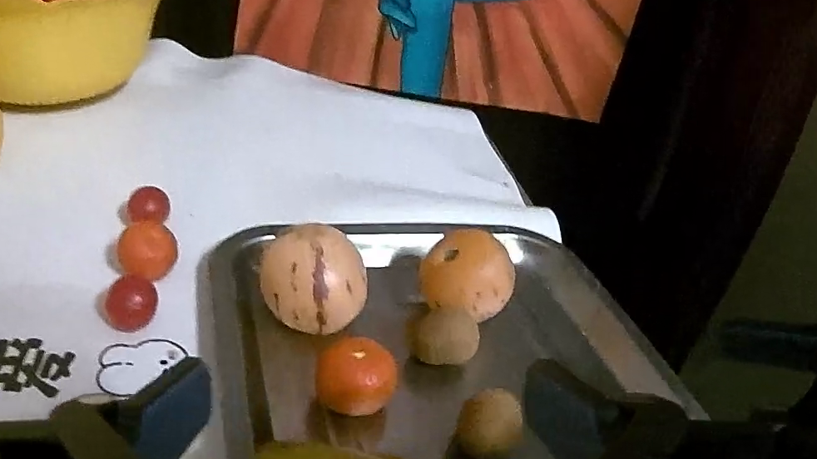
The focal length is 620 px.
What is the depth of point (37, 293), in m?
0.261
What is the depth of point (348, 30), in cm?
83.4
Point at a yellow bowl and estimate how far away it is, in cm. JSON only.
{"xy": [55, 41], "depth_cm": 37.3}
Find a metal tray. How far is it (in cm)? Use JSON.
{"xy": [571, 307], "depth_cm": 32.6}
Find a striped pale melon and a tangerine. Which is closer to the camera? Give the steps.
Striped pale melon: pixel (312, 278), depth ≈ 26.2 cm
Tangerine: pixel (357, 374), depth ≈ 23.0 cm
Compare the depths: 23.0 < 26.2
Closer to the camera: tangerine
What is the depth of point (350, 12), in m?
0.820
